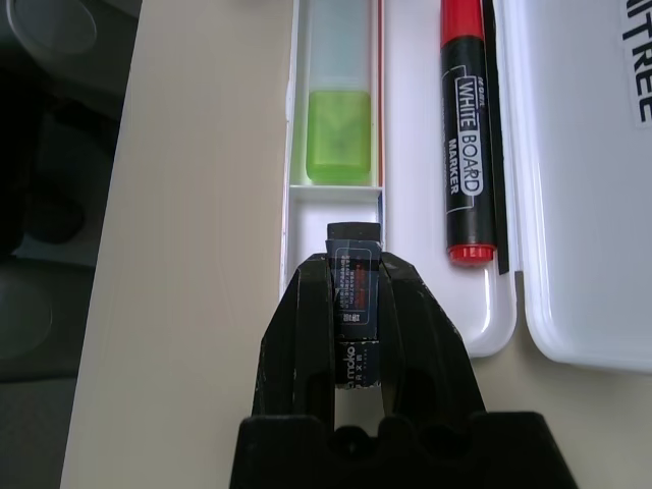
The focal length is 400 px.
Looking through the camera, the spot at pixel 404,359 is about 8 centimetres away.
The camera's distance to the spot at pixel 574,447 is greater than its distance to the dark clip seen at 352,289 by 4 centimetres.
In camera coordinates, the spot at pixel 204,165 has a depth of 17 centimetres.
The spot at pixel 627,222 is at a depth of 12 centimetres.
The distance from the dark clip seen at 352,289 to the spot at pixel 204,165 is 9 centimetres.
